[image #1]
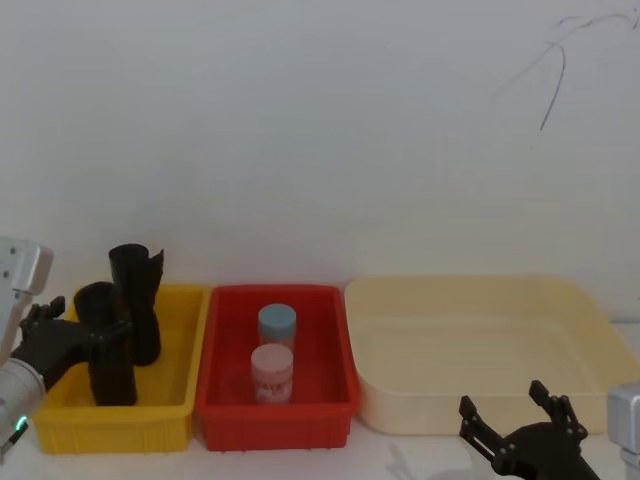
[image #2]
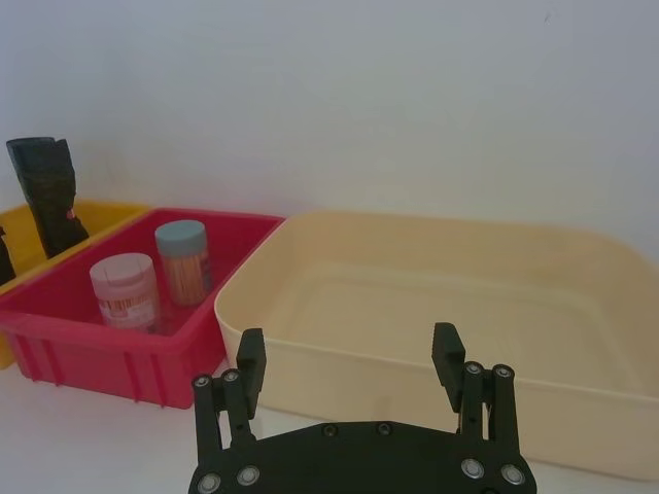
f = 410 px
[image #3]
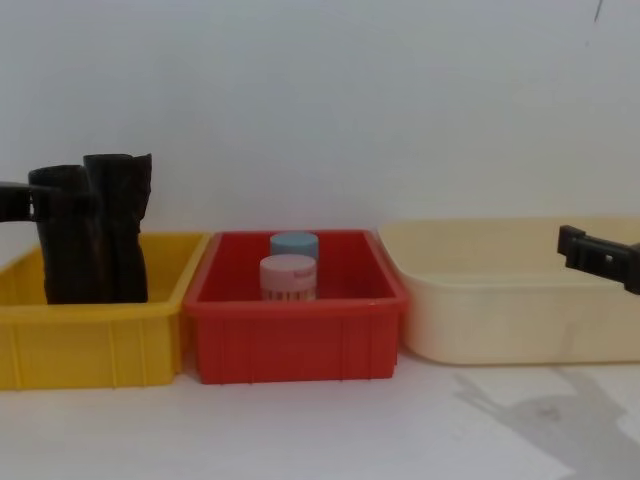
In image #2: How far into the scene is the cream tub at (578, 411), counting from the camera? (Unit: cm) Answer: 23.3 cm
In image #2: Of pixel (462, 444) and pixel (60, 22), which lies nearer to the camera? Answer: pixel (462, 444)
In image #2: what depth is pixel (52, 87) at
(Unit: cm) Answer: 53.6 cm
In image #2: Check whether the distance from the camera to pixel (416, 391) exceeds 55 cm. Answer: no
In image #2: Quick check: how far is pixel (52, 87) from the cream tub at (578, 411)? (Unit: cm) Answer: 67.3 cm
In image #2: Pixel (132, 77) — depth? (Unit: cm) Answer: 50.0 cm
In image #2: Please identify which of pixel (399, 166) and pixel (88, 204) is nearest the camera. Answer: pixel (399, 166)
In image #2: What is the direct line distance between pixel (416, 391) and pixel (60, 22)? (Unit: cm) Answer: 58.0 cm
